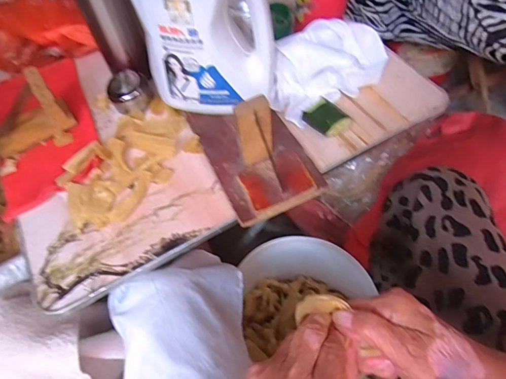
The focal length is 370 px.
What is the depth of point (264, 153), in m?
0.41
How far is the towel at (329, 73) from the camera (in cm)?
53.9
